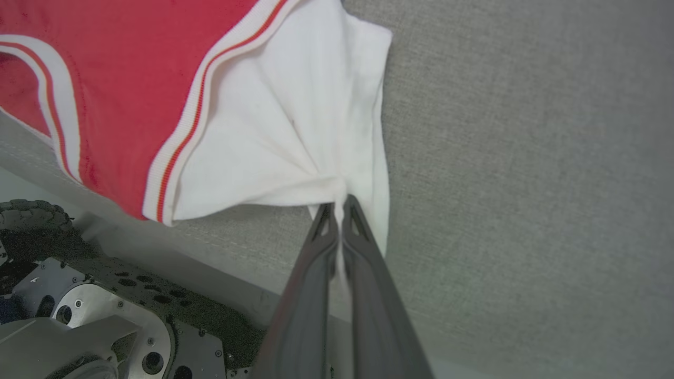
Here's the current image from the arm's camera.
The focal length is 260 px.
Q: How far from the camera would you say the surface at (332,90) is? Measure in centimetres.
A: 13.4 cm
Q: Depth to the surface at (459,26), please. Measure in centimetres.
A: 13.9 cm
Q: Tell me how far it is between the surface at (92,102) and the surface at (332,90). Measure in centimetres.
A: 15.0 cm
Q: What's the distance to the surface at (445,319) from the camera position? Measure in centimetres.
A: 14.6 cm
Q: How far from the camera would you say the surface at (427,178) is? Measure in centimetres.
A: 13.9 cm
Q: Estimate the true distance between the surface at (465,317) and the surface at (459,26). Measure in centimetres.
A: 16.4 cm
